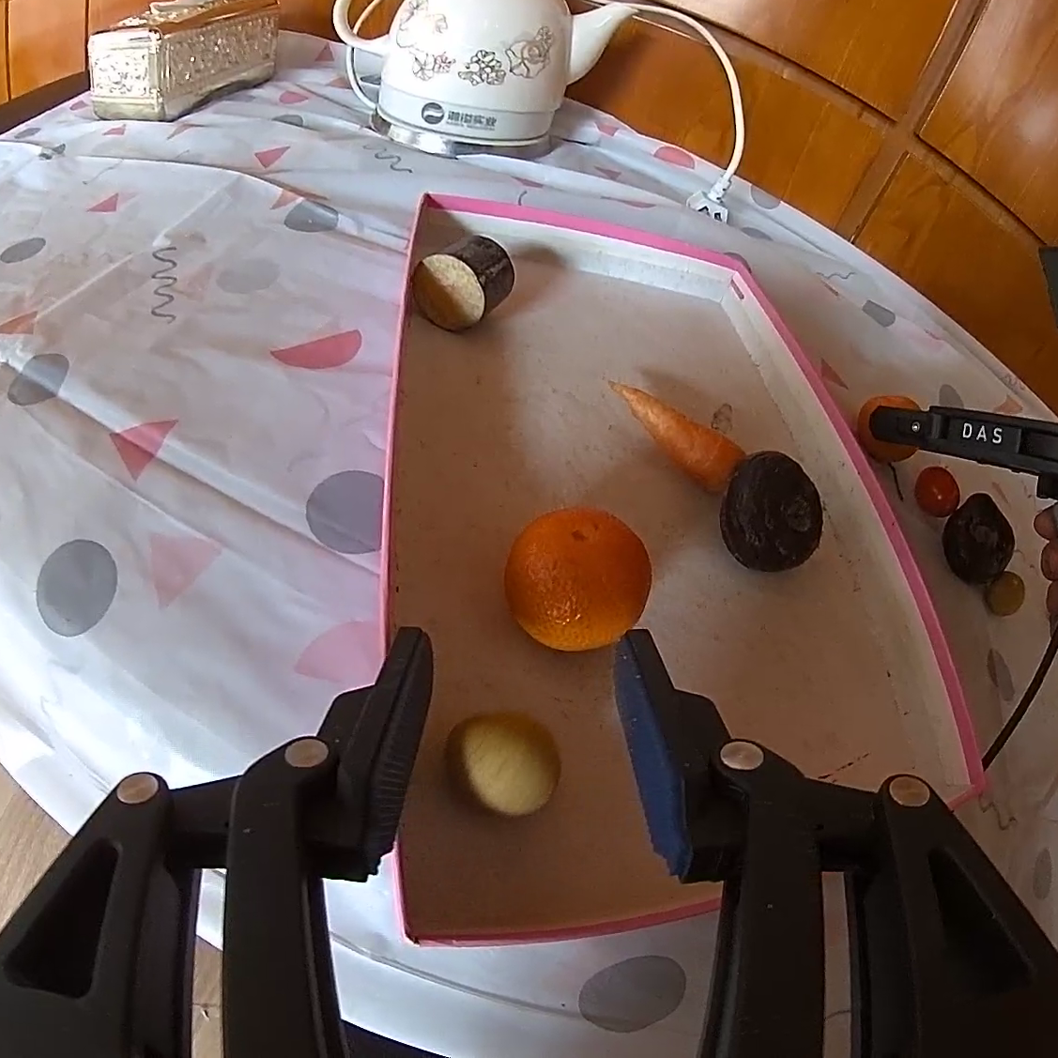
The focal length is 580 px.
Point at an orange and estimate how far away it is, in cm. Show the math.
Position in the image: (579, 568)
Endpoints: (504, 579), (651, 579)
Size in pixels = 651 − 504 = 147 px
Actual size ≈ 3.8 cm
Depth = focal length × actual size ÷ size in pixels = 580 × 3.8 ÷ 147 = 15.0 cm
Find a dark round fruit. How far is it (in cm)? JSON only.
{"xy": [772, 504], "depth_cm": 18.5}
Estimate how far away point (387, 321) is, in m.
0.238
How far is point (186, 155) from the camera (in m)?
0.309
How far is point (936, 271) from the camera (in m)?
0.430
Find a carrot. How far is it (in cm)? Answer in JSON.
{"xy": [704, 453], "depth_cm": 20.3}
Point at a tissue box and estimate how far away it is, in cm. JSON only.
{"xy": [167, 59], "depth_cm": 31.2}
